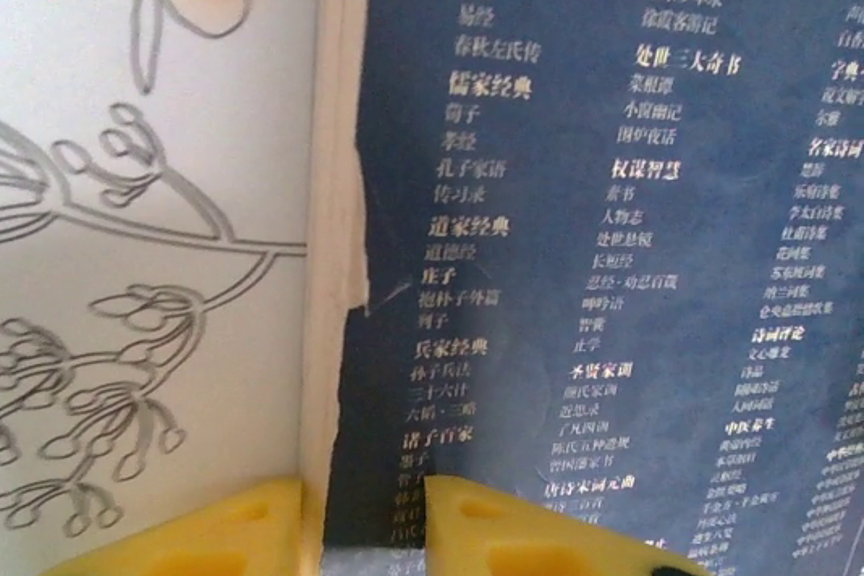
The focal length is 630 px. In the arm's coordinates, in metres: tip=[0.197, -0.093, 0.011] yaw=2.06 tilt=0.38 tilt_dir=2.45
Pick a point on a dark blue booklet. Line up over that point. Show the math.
Dark blue booklet: pixel (607, 330)
Where the gripper would land: (364, 505)
Error right in the picture ≈ 0.034 m
Error up in the picture ≈ 0.026 m
Picture right, in the arm's axes = (cos(yaw), sin(yaw)) = (cos(2.06), sin(2.06)) = (-0.470, 0.883)
Picture up, in the arm's axes = (-sin(yaw), cos(yaw)) = (-0.883, -0.470)
Move = error right * picture right + error up * picture up = 0.034 * (-0.470, 0.883) + 0.026 * (-0.883, -0.470) = (-0.039, 0.018) m
New position = tip + move = (0.197, -0.093) + (-0.039, 0.018) = (0.158, -0.075) m
Distance to move = sqrt((-0.039)^2 + 0.018^2) = 0.043 m
Lined up already (within 0.02 m)? 0.043 >= 0.02, so no
